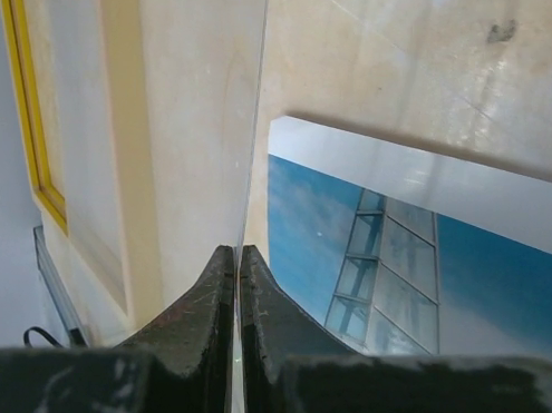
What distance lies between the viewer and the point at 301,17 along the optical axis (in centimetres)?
15.1

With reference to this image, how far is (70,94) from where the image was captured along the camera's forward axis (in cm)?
39.6

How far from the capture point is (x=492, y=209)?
11.1cm

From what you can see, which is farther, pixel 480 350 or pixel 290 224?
pixel 290 224

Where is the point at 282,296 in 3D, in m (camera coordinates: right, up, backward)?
(0.001, -0.019, -0.103)

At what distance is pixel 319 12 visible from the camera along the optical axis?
0.471 feet

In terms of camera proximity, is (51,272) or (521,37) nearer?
(521,37)

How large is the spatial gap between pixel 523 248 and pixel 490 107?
1.26 inches

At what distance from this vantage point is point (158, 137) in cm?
26.2

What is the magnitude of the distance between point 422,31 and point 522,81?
1.11 inches

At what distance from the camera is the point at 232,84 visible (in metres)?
0.190

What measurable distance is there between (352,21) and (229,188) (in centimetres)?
9.8

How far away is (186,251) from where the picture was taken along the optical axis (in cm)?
26.3

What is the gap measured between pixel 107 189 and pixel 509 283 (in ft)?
1.018

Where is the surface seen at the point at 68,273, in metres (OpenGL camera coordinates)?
(-0.248, -0.079, -0.564)

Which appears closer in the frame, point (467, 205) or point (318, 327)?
point (318, 327)

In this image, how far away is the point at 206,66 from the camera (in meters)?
0.203
